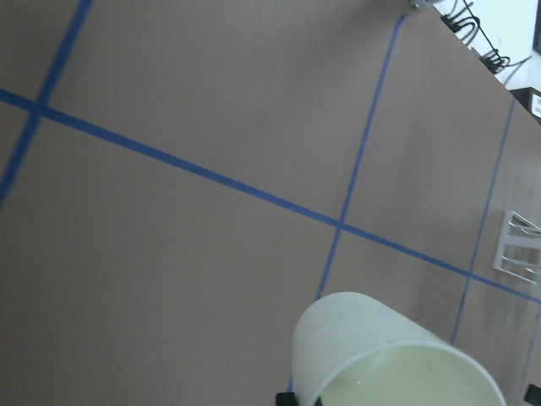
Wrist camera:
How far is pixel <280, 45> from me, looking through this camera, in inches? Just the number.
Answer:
19.2
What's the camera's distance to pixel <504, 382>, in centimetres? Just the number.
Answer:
93.0
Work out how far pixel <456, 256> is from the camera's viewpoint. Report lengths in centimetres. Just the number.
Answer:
75.9
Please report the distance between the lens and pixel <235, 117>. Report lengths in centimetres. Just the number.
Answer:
45.8
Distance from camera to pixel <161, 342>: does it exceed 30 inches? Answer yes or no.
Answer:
No.
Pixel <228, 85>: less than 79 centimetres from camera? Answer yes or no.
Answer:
Yes.
